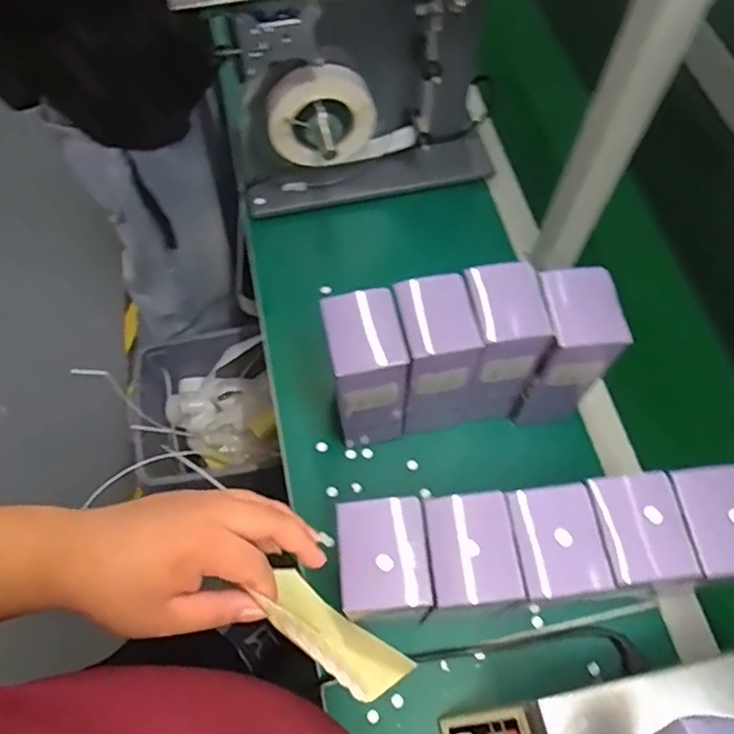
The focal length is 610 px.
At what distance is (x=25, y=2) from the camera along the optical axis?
23.60 inches

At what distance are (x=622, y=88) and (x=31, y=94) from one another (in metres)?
0.704

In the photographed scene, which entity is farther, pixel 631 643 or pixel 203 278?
pixel 203 278

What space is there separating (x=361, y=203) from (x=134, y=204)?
33.3 cm

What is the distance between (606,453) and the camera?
65.6cm

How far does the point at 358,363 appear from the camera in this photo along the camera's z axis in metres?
0.526

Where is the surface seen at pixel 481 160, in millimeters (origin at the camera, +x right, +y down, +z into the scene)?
(164, -294, 871)

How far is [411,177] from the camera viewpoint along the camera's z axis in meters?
0.846

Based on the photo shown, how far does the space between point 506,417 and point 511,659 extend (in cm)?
25.0

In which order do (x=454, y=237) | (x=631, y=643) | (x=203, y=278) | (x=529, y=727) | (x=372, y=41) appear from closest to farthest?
1. (x=529, y=727)
2. (x=631, y=643)
3. (x=372, y=41)
4. (x=454, y=237)
5. (x=203, y=278)

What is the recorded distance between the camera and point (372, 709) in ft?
1.886

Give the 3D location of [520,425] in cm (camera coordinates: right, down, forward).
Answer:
(17.4, 6.6, 69.3)

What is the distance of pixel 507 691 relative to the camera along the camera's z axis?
586mm

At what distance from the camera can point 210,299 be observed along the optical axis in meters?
1.143

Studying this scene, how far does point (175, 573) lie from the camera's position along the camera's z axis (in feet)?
1.149

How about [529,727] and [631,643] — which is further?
[631,643]

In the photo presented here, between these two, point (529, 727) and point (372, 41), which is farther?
point (372, 41)

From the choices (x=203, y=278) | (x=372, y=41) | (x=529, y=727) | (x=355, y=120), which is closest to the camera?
(x=529, y=727)

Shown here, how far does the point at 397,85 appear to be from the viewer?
29.82 inches

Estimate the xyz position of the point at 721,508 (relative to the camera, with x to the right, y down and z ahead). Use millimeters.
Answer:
(273, 109, 470)

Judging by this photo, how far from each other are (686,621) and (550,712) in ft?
0.669

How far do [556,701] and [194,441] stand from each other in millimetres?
794

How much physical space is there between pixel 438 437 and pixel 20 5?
0.615 metres
